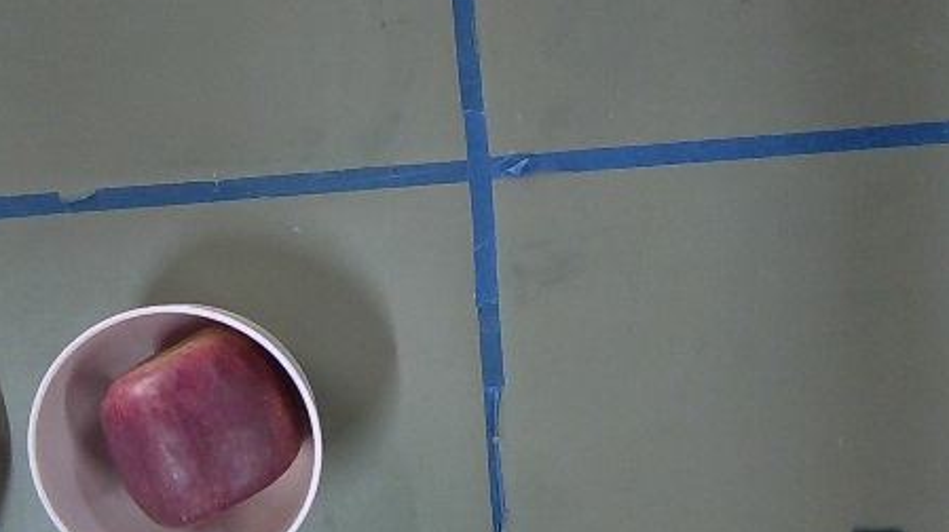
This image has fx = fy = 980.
true width of the apple located at (208, 429) - 7.5 cm
estimated depth of the bowl located at (62, 482) - 40.6 cm
